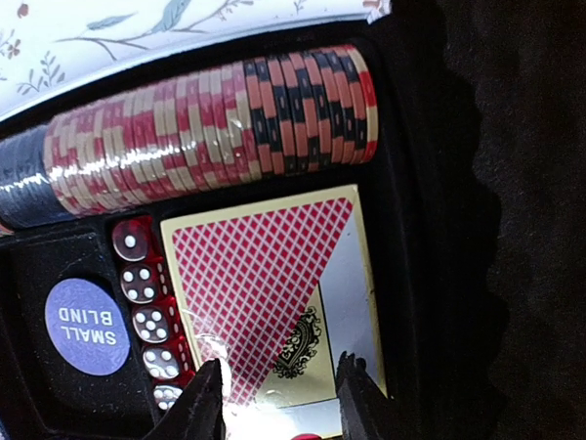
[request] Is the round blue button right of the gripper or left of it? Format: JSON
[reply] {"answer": "left"}
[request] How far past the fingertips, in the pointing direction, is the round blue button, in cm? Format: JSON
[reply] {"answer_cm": 2.7}
